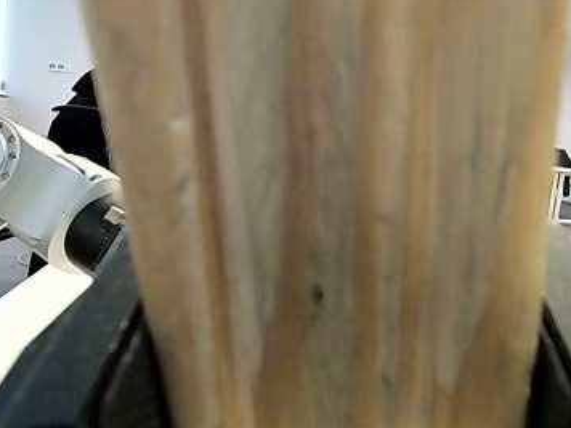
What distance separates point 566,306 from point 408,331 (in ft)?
0.064

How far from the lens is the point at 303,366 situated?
0.207ft

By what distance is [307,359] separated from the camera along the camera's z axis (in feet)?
0.206

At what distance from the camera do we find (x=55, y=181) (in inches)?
11.54

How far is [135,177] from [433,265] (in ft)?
0.119

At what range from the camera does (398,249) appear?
5.6cm

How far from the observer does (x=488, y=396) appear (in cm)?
6.0

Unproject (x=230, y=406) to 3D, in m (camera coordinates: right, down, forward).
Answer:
(-0.007, 0.024, 0.065)

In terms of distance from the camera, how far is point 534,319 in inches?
2.16

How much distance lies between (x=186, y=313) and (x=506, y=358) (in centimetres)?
3.8

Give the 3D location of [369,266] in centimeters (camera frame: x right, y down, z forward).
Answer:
(1.0, 0.6, 5.8)

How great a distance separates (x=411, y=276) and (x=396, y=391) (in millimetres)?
16

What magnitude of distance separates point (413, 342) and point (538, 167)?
0.025 metres

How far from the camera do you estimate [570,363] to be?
51 millimetres

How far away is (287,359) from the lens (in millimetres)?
63

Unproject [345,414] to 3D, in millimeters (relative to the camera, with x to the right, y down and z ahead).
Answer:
(8, 26, 65)

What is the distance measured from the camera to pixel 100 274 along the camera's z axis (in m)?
0.076
